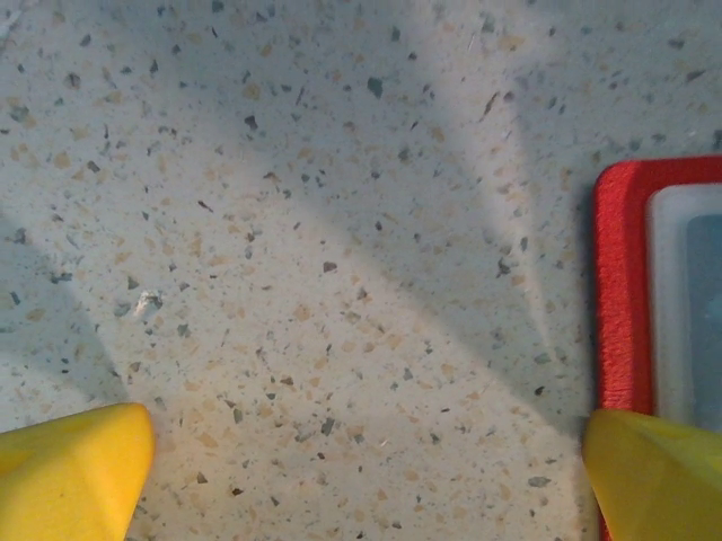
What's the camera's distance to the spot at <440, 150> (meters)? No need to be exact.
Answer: 0.09 m.
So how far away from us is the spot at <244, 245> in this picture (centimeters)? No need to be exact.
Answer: 10 cm.
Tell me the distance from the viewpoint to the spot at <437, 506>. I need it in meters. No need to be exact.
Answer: 0.10 m.
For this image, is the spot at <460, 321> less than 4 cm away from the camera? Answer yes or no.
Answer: No.
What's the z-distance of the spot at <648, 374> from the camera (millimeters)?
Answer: 87 mm.
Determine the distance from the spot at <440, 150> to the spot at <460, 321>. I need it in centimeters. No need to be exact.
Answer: 4 cm.
